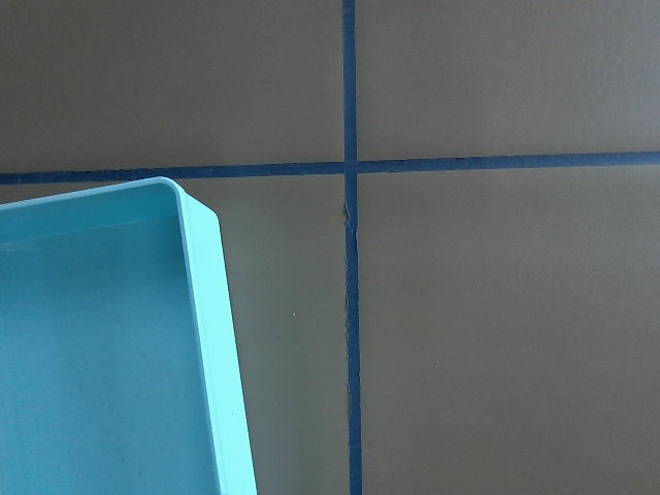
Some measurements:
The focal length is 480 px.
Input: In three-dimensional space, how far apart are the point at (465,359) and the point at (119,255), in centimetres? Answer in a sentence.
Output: That's roughly 30.3 centimetres.
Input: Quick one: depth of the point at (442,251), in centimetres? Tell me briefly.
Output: 39.1 centimetres or so.
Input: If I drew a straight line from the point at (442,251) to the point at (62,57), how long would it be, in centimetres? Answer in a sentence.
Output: The distance is about 37.0 centimetres.
